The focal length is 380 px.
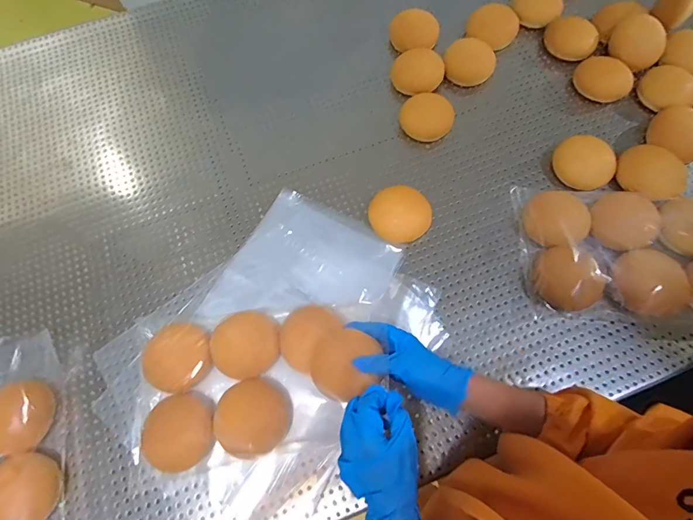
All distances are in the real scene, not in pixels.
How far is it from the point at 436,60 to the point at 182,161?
0.51m

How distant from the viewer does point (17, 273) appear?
0.64 metres

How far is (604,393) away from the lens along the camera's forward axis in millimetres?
532

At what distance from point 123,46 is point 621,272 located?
1.03 meters

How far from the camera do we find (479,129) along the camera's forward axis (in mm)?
711

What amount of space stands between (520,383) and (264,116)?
657 mm

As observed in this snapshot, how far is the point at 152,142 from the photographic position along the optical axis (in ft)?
2.36

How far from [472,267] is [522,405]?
23.8cm

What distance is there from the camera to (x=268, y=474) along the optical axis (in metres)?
0.52

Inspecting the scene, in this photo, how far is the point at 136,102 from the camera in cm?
75.1

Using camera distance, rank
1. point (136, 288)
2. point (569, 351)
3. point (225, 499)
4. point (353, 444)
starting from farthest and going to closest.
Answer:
point (136, 288)
point (569, 351)
point (225, 499)
point (353, 444)

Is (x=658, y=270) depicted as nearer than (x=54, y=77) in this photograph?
Yes

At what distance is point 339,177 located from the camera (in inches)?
27.21

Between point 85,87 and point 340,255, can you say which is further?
point 85,87

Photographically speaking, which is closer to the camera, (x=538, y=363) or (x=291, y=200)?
(x=538, y=363)

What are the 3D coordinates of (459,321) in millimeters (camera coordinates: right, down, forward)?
(172, 94, 584)

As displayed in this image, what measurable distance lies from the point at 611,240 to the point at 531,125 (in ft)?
0.84

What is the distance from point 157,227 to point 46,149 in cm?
30.1

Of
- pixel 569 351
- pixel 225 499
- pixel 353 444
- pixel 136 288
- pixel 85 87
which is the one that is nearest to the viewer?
pixel 353 444

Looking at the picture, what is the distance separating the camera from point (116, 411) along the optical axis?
555 millimetres

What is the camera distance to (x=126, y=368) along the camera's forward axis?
1.903 feet

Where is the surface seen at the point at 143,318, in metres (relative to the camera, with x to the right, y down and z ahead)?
(-0.316, 0.091, 0.597)

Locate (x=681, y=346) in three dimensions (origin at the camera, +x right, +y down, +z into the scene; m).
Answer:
(0.473, 0.122, 0.543)
